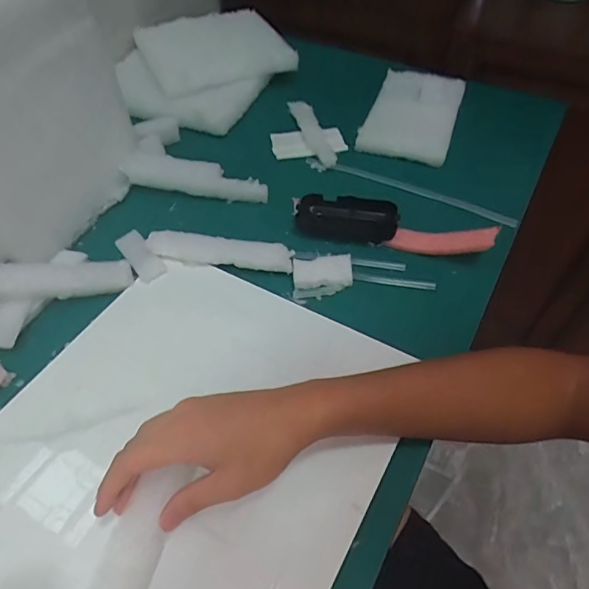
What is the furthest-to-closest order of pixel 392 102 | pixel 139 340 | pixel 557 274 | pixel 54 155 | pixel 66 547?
pixel 557 274 → pixel 392 102 → pixel 54 155 → pixel 139 340 → pixel 66 547

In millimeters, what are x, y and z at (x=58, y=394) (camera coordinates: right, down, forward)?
(-204, 86, 417)

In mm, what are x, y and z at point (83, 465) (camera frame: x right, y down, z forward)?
(-166, 134, 378)

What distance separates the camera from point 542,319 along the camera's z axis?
102.0cm

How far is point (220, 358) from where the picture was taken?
0.44m

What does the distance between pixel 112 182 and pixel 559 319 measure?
91.1cm

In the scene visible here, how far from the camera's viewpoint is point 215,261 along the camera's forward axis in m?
0.50

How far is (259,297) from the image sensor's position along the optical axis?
48.0cm

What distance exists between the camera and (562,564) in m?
0.99

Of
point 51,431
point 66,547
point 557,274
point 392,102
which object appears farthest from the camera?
point 557,274

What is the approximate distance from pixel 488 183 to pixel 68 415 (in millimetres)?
990

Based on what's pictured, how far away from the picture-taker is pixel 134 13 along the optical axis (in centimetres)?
74.2

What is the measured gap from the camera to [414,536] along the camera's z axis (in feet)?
1.55

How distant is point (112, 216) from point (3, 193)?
12.3 centimetres

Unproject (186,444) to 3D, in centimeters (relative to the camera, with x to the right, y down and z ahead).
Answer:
(-7.0, 9.8, 31.5)

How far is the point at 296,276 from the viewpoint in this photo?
1.620 ft

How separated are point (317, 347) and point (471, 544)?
2.986 ft

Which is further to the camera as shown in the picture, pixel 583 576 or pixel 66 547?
pixel 583 576

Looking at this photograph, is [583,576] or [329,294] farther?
[583,576]

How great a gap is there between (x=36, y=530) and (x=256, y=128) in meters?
0.54

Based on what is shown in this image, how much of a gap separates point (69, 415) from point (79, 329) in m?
0.10

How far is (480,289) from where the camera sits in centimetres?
50.0

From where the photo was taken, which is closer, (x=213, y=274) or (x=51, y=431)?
(x=51, y=431)
